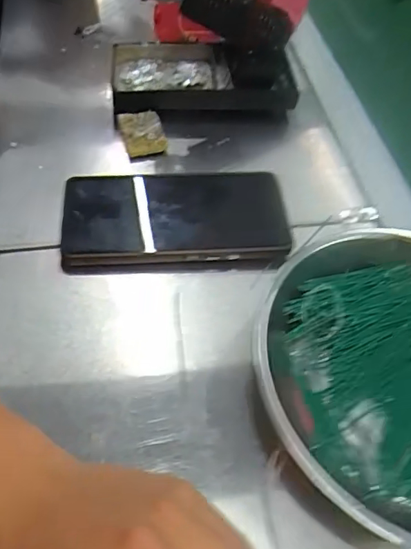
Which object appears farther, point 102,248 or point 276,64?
point 276,64

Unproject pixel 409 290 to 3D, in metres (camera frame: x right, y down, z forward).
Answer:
(0.134, 0.010, 0.347)

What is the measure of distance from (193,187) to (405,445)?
8.85 inches

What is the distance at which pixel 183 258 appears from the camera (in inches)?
14.14

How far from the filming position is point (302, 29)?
0.533 m

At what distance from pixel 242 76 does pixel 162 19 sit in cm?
17.4

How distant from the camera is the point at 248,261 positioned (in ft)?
1.214

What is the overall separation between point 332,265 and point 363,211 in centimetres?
8.4

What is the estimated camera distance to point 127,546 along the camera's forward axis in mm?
188

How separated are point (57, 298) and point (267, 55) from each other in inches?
10.83

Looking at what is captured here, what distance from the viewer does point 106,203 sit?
14.62 inches

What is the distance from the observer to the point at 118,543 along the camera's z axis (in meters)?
0.189

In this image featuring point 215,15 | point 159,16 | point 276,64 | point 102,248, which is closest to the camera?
point 102,248

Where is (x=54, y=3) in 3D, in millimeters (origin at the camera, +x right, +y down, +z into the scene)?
(-250, -449, 810)

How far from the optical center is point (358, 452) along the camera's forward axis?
0.994 ft

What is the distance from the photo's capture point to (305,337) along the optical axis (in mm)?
329

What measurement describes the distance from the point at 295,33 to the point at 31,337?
16.25 inches

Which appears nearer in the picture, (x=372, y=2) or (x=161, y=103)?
(x=161, y=103)

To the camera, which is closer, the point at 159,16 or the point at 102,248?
the point at 102,248

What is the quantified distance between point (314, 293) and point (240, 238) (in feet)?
0.209

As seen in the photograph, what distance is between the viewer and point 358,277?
34.9 cm

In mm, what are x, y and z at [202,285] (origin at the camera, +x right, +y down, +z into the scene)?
(-3, 7, 361)

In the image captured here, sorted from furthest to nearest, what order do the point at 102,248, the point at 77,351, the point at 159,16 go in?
1. the point at 159,16
2. the point at 102,248
3. the point at 77,351
